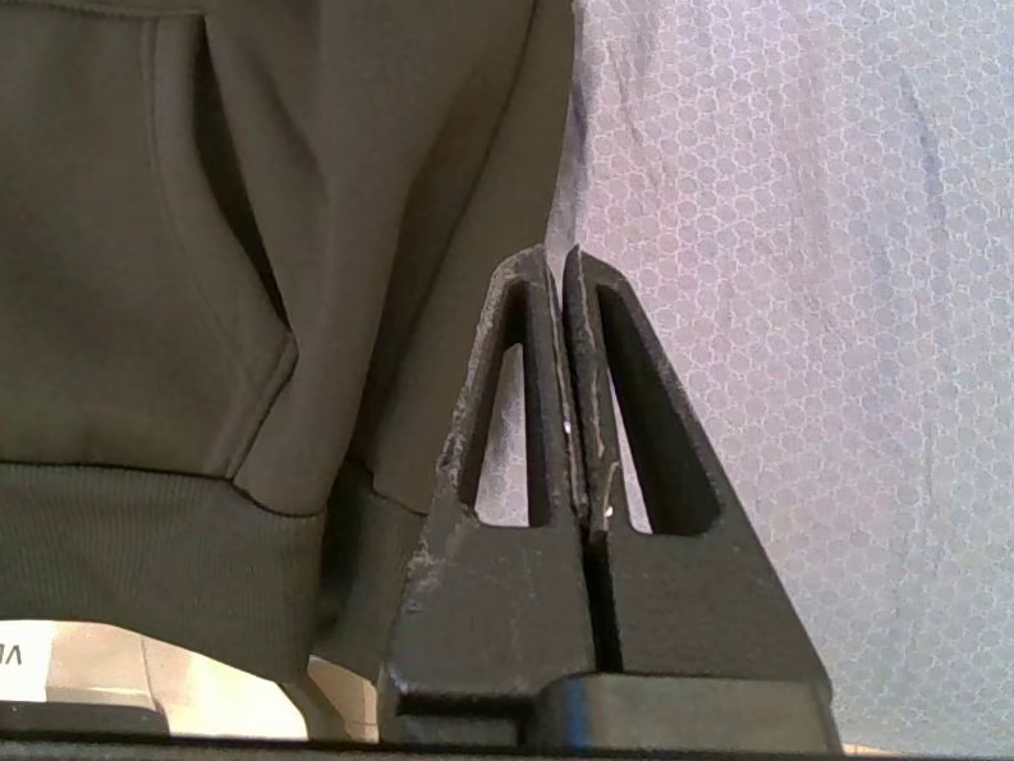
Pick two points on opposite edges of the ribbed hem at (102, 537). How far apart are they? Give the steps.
Real size ≈ 5.1 cm
Endpoints: (92, 620), (112, 468)
Size in pixels = √((112 - 92)² + (620 - 468)²) = 153 px
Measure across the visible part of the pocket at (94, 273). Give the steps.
Real size ≈ 15.2 cm
Endpoints: (82, 463), (111, 16)
Size in pixels = √((111 - 82)² + (463 - 16)²) = 448 px
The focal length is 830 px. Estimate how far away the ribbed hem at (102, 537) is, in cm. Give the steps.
Distance = focal length × real size / size in pixels = 830 × 5.1 / 153 = 27.7 cm
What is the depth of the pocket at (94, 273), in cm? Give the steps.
Distance = focal length × real size / size in pixels = 830 × 15.2 / 448 = 28.2 cm
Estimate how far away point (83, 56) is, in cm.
28.0
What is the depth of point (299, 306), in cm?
25.4
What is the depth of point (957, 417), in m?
0.26
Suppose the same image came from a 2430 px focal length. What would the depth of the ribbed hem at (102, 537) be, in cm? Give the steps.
Distance = focal length × real size / size in pixels = 2430 × 5.1 / 153 = 81.0 cm
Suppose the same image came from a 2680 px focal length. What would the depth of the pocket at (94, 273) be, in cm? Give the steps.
Distance = focal length × real size / size in pixels = 2680 × 15.2 / 448 = 90.9 cm
